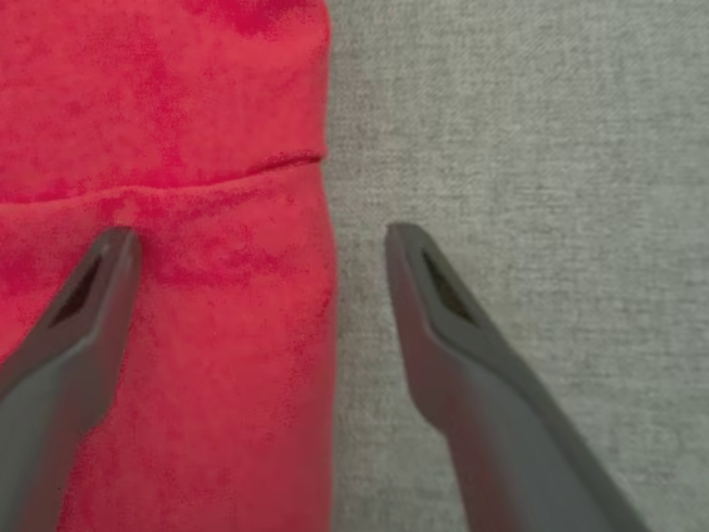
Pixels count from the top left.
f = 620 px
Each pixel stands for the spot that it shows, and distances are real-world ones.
Input: How much is the distance from point column 674, row 358 to point column 591, row 197? Round it.
Output: 3cm
Input: How much is the distance from point column 346, row 31 to point column 704, row 423? Round it.
Output: 10cm
Input: How much is the distance from point column 537, row 11 to point column 586, row 207? Round it.
Output: 4cm
Input: How far does point column 704, row 423 lie from the point of view of this shot? Round it.
Output: 12cm
Input: Quick one: depth of point column 346, row 31? Round it.
Output: 13cm
